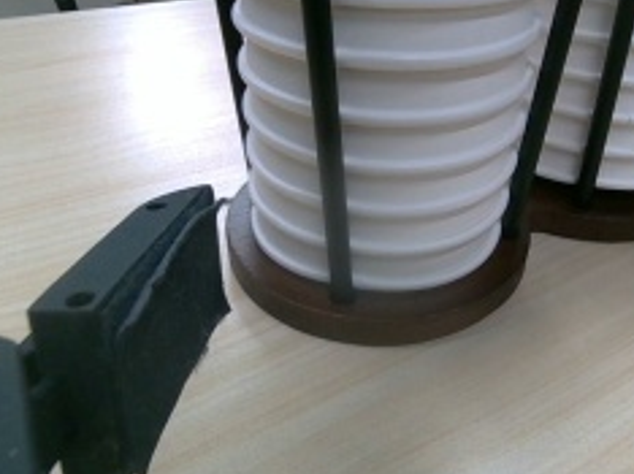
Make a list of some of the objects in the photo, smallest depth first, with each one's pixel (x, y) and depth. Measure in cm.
white plastic cup: [367, 96]; 14.4 cm
white plastic cup: [388, 147]; 15.1 cm
white plastic cup: [429, 190]; 16.0 cm
white plastic cup: [372, 234]; 16.6 cm
white plastic cup: [426, 269]; 17.5 cm

